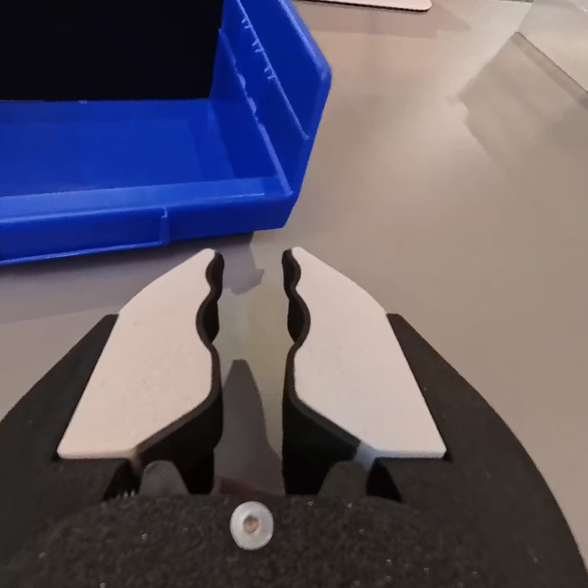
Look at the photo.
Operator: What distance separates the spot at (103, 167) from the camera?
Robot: Depth: 210 mm.
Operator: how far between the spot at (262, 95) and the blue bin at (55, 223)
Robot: It comes to 122 mm.
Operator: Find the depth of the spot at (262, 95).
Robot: 183 mm from the camera.
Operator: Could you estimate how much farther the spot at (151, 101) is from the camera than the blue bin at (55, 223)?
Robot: Around 115 mm, I think.
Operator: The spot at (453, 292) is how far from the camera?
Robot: 234 mm from the camera.
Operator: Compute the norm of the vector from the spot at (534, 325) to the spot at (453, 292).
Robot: About 52 mm, straight-line.
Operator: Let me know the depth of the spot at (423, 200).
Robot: 271 mm from the camera.
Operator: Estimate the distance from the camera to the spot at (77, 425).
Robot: 63 mm.
